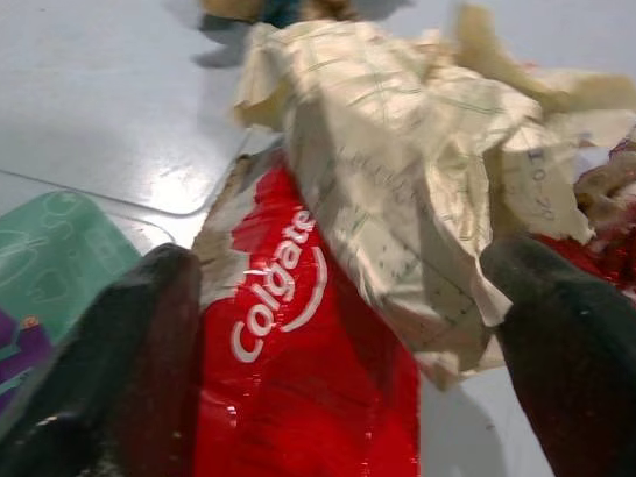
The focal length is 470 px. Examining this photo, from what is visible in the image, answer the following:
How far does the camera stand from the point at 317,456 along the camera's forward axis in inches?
3.65

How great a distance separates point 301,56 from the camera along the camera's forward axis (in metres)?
0.117

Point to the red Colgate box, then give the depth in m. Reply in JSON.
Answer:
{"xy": [309, 343], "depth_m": 0.101}

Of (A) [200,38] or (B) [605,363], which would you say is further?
(A) [200,38]

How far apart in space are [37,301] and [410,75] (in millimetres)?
110

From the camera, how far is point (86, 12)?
0.180m

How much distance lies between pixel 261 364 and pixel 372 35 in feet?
0.324

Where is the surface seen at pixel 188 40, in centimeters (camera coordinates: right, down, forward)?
(-5.0, -7.6, 18.0)

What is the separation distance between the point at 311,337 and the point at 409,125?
0.167ft

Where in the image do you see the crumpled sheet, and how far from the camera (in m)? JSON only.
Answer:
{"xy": [425, 182], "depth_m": 0.094}

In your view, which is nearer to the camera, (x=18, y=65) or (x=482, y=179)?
(x=482, y=179)

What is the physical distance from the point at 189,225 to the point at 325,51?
6.4 cm

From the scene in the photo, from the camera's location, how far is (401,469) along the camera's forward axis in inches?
4.02

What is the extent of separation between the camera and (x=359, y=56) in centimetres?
12.3

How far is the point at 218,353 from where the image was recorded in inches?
3.79

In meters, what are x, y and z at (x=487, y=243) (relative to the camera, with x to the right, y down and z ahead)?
(0.035, 0.001, 0.100)

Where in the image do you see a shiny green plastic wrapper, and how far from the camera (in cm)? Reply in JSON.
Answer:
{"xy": [5, 299], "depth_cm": 10.8}

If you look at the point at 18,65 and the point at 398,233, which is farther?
the point at 18,65

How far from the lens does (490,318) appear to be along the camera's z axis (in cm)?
8.8

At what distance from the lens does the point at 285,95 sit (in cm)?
11.7
